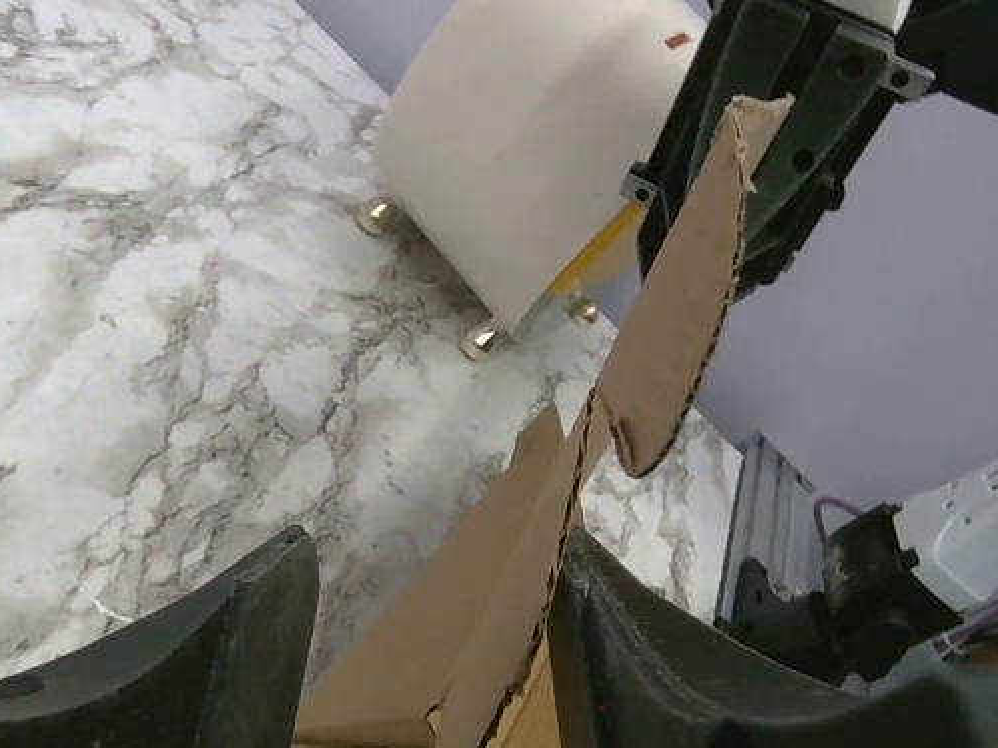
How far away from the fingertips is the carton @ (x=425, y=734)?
0.057 m.
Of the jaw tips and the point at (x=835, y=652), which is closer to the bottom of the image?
The point at (x=835, y=652).
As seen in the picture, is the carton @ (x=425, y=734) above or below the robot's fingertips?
Below.
